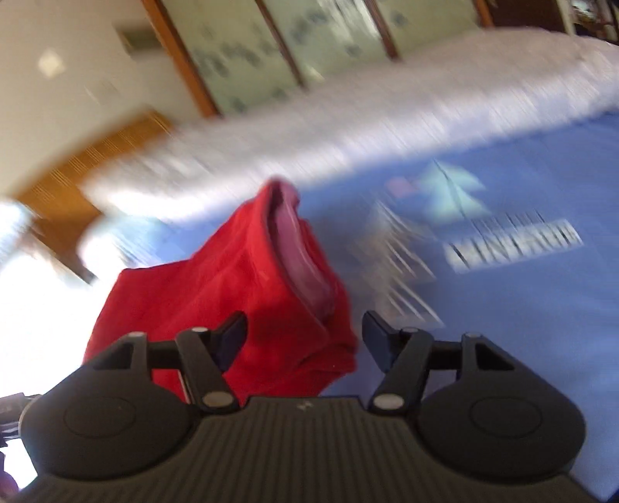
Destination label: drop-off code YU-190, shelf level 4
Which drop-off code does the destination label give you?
The label gives the drop-off code YU-190.
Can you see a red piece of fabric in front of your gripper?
Yes, a red piece of fabric is in front of my gripper.
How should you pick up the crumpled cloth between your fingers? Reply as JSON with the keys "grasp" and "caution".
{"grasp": "pinch a raised fold and lift slowly", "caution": "avoid catching the bedding underneath"}
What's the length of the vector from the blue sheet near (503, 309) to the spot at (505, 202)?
17.1 centimetres
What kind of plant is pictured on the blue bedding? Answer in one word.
Tree
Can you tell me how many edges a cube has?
Twelve edges
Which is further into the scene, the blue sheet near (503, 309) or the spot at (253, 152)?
The spot at (253, 152)
